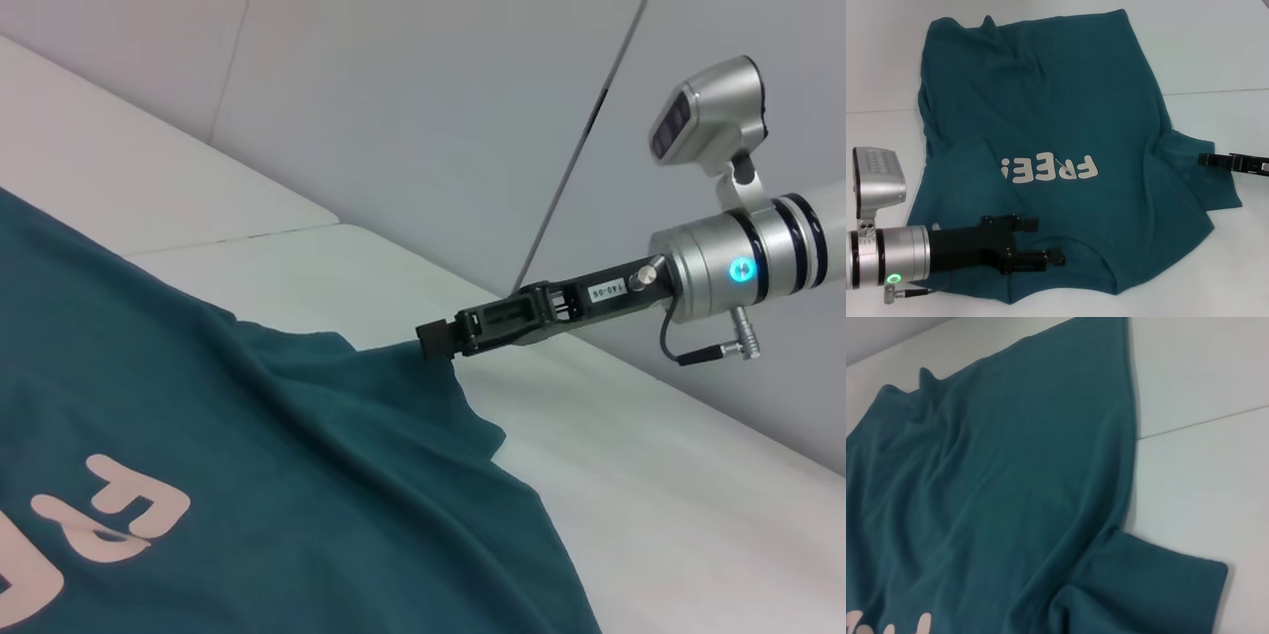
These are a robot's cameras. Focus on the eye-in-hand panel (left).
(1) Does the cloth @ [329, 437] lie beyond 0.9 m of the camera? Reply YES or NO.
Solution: NO
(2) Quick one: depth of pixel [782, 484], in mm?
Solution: 625 mm
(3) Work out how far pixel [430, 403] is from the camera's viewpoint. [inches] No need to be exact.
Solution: 19 in
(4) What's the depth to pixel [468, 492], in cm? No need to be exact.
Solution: 41 cm
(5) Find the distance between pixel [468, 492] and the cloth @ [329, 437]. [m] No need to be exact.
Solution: 0.08 m
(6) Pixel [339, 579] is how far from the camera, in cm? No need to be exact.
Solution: 33 cm
